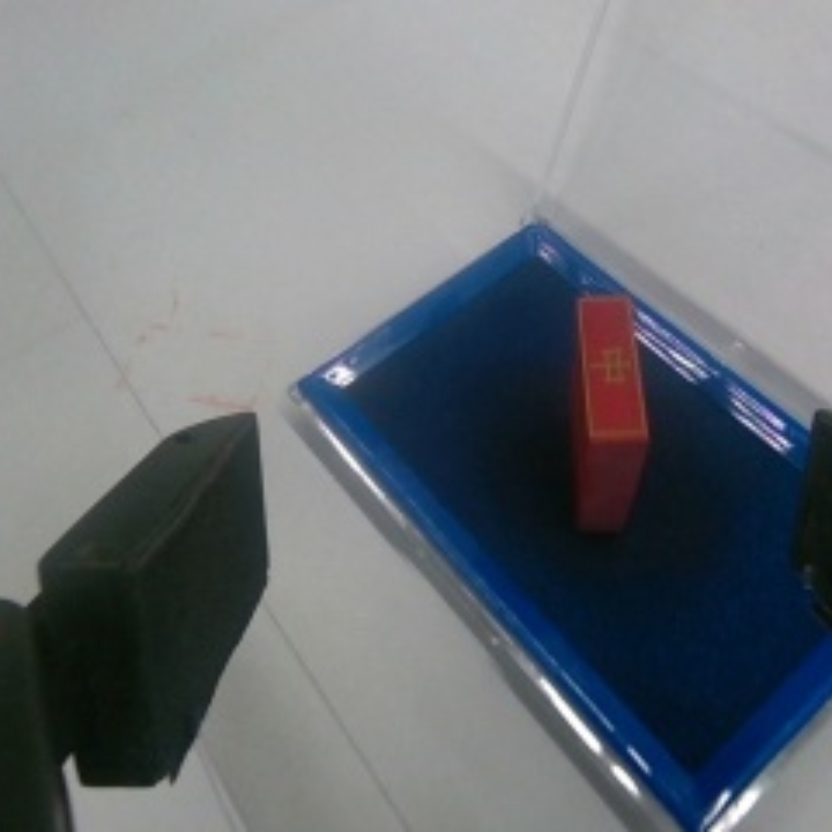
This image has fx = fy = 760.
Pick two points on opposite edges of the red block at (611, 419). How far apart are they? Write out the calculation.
True size: about 5.0 cm
Endpoints: (611, 296), (611, 532)
Size in the image = 532 - 296 = 236 px
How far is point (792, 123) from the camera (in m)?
0.25
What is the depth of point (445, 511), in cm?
17.1
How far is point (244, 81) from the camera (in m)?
0.28
